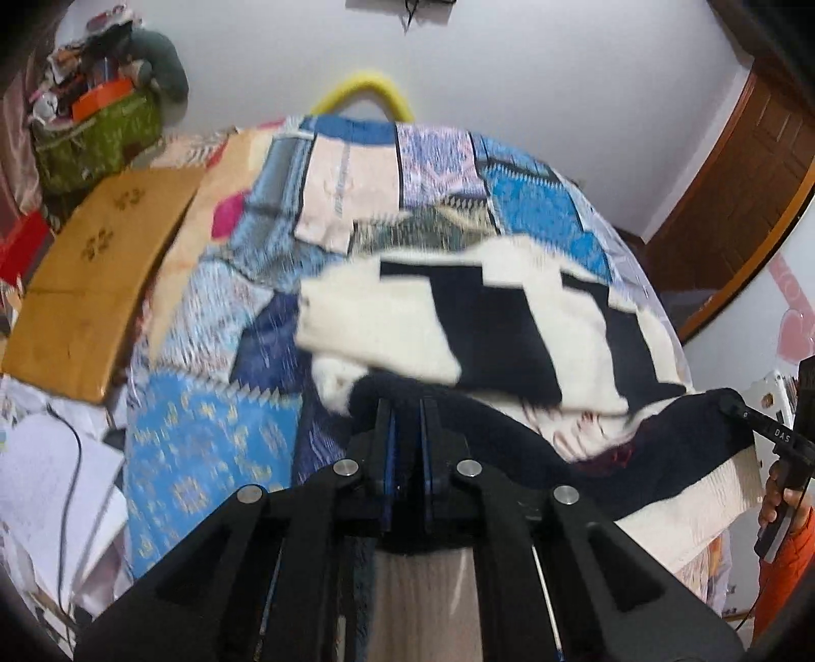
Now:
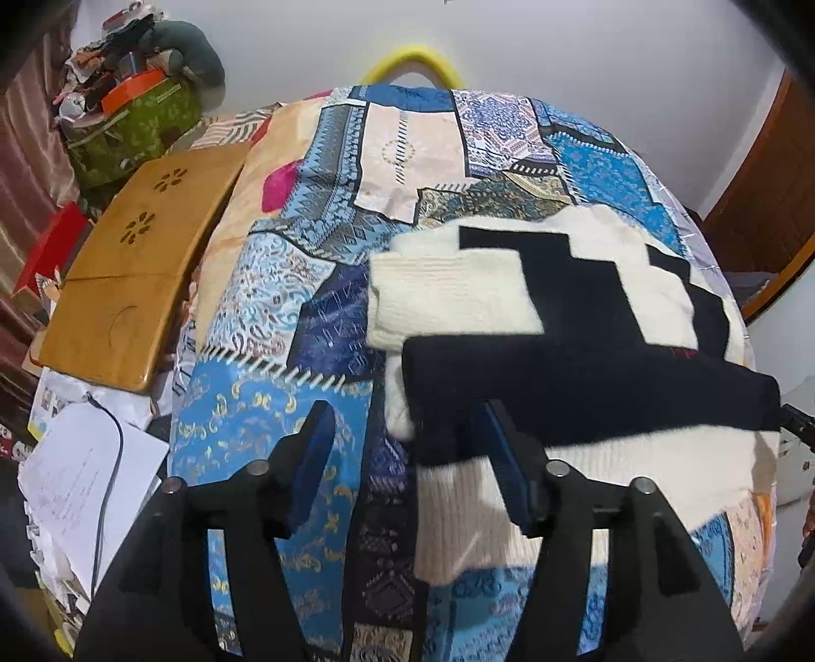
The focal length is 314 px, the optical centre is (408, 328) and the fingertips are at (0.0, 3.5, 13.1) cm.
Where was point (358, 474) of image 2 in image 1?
[289, 474]
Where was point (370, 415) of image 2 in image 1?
[300, 425]
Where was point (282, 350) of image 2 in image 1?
[226, 367]
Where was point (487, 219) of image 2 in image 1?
[408, 253]
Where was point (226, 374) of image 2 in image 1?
[177, 386]
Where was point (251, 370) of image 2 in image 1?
[198, 384]
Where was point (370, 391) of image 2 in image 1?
[300, 405]
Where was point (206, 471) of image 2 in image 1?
[159, 474]
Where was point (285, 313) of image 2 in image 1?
[228, 334]
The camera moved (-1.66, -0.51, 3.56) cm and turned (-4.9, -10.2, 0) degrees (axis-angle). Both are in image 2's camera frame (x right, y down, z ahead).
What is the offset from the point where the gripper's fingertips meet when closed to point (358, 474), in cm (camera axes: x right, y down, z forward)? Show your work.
In image 1: (289, 474)
Lens distortion: too large to triangulate
Depth ≈ 18.4 cm
Right of the camera ≈ -3.2 cm
Down from the camera ≈ 9.4 cm
Offset = (right, down, depth) - fingertips = (-3.2, 9.4, 18.4) - (0.0, 3.5, 13.1) = (-3.2, 5.9, 5.3) cm
Between the fingers? no
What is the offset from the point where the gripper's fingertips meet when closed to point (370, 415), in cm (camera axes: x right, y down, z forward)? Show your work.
In image 1: (300, 425)
Lens distortion: too large to triangulate
Depth ≈ 20.3 cm
Right of the camera ≈ -2.5 cm
Down from the camera ≈ 5.8 cm
Offset = (right, down, depth) - fingertips = (-2.5, 5.8, 20.3) - (0.0, 3.5, 13.1) = (-2.5, 2.3, 7.2) cm
Between the fingers? no
